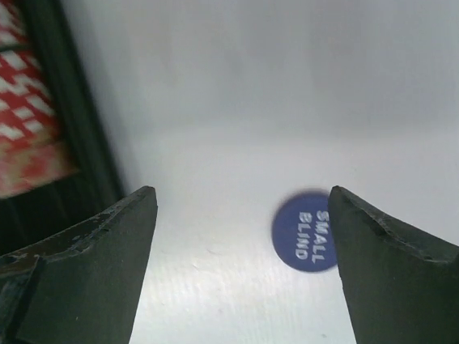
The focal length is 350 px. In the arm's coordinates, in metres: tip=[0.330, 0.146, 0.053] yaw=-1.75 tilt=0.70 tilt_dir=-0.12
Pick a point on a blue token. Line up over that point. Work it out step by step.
Blue token: at (302, 233)
Spot straight below the gripper: (247, 166)
Error right in the picture ~ 0.031 m
Error up in the picture ~ -0.037 m
Picture right, in the arm's axes = (cos(yaw), sin(yaw)) = (cos(-1.75), sin(-1.75)) = (-0.178, -0.984)
Picture up, in the arm's axes = (-sin(yaw), cos(yaw)) = (0.984, -0.178)
Move = error right * picture right + error up * picture up = 0.031 * (-0.178, -0.984) + (-0.037) * (0.984, -0.178) = (-0.042, -0.024) m
Target = tip + move = (0.330, 0.146) + (-0.042, -0.024) = (0.288, 0.122) m
Distance to move = sqrt((-0.042)**2 + (-0.024)**2) = 0.048 m
Lined up before the move (within 0.02 m)? 0.048 >= 0.02, so no
